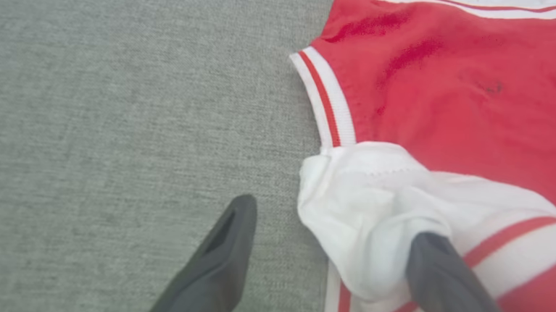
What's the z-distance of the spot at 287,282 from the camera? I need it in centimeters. approximately 11.5 cm
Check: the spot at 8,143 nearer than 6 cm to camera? no
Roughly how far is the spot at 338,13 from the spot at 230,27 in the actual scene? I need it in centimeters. approximately 5.4 cm
